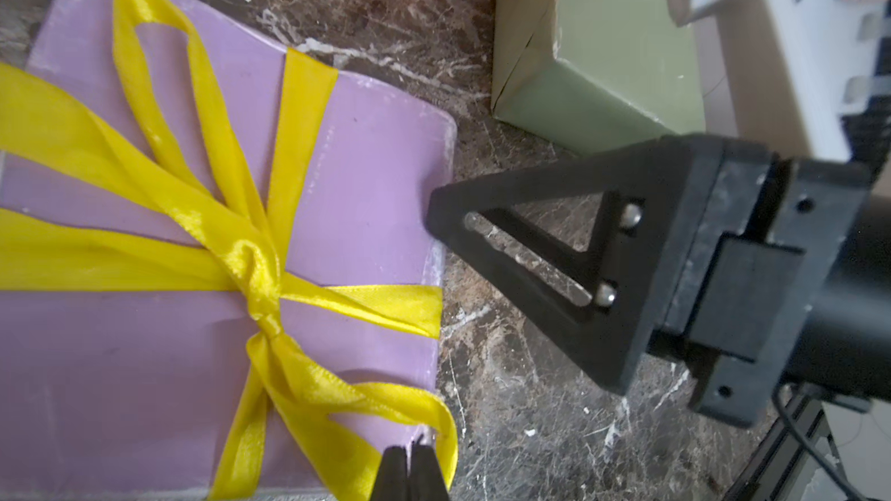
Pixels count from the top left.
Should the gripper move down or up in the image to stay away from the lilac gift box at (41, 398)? down
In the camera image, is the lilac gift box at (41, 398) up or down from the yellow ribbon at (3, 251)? down
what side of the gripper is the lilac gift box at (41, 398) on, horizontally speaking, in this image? left
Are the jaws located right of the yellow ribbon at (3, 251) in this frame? yes
